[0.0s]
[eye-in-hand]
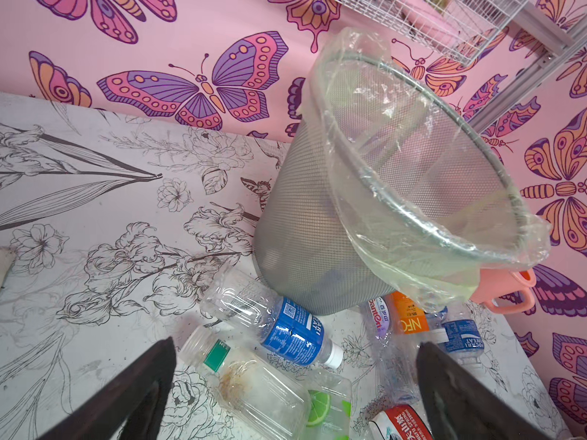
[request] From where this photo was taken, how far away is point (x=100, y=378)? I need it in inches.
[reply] about 10.9 inches
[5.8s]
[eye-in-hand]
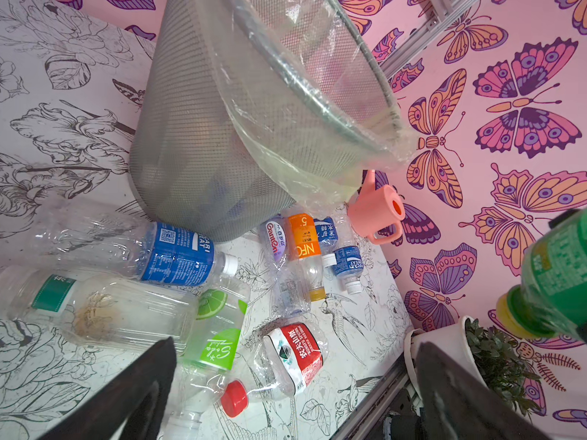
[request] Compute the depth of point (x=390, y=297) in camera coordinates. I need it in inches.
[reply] about 26.2 inches
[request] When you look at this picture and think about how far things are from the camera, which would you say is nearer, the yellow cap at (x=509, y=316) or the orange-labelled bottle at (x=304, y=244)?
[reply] the yellow cap
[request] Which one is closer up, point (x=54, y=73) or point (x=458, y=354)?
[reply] point (x=54, y=73)
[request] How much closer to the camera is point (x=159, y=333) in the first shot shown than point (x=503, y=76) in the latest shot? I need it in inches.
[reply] 10.1 inches
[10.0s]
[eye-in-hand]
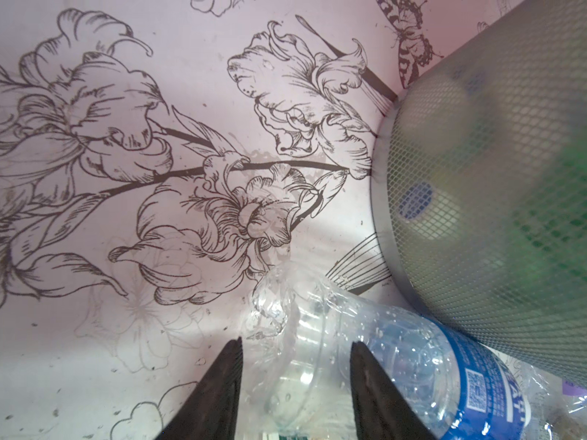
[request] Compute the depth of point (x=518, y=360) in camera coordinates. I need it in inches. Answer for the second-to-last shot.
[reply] about 19.4 inches
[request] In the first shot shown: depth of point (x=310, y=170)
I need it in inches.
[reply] about 9.2 inches
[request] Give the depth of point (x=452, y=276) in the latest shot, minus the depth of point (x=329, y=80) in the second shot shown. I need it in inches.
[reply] -8.6 inches
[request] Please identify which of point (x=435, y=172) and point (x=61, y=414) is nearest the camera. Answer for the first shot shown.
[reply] point (x=61, y=414)
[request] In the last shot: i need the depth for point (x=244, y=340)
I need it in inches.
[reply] about 5.5 inches
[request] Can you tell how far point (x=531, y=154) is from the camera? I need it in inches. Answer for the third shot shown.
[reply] about 3.8 inches
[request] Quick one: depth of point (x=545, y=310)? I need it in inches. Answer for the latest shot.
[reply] about 4.2 inches
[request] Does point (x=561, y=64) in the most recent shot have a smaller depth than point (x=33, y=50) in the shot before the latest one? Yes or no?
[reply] yes
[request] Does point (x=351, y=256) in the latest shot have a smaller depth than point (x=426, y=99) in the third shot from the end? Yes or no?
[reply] yes
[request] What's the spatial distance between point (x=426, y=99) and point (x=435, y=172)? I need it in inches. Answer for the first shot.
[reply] about 3.8 inches
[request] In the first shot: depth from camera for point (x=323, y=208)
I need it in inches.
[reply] about 9.1 inches
